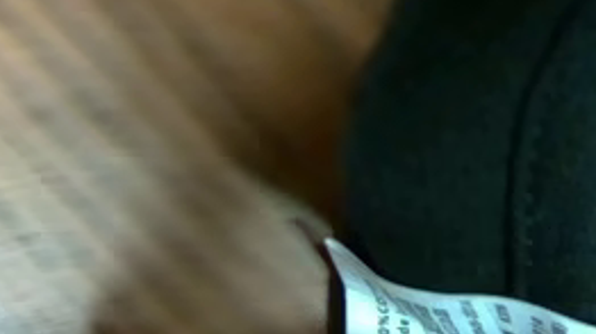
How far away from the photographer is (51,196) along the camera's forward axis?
0.331ft

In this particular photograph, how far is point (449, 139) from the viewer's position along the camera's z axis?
103mm

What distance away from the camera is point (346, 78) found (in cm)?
10.3

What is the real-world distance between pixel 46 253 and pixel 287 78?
4.1 centimetres

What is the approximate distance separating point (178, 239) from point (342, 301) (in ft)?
0.079

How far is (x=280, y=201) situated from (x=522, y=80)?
0.037m

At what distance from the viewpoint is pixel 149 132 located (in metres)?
0.101

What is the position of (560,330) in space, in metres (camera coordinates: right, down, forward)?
(0.035, 0.022, 0.101)

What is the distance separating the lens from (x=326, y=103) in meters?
0.103

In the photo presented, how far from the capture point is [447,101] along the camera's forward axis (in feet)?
0.336

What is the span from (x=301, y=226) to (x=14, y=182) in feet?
0.132

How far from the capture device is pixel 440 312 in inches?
3.96

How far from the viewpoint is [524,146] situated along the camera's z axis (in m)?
0.104

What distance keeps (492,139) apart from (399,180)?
15 millimetres

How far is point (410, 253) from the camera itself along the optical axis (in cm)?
10.1

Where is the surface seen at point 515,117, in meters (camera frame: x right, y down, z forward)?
(0.030, -0.007, 0.104)

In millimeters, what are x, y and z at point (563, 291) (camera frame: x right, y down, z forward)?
(36, 17, 104)
